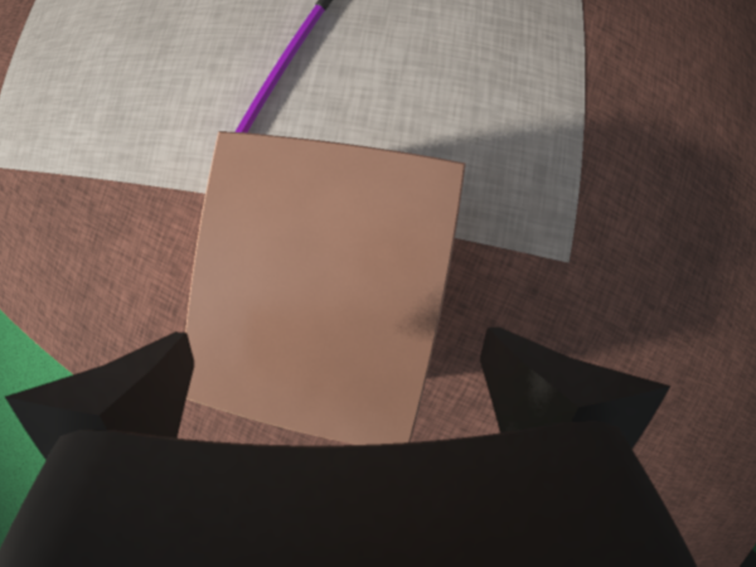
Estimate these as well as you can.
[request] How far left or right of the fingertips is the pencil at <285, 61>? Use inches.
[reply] left: 1.1
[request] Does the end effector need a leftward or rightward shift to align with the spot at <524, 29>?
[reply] right
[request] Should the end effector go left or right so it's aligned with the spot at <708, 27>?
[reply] right
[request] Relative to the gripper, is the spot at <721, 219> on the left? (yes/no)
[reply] No.
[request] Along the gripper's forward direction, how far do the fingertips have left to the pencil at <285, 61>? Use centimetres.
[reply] 14.5
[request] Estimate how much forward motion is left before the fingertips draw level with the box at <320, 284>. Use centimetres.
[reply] 2.4
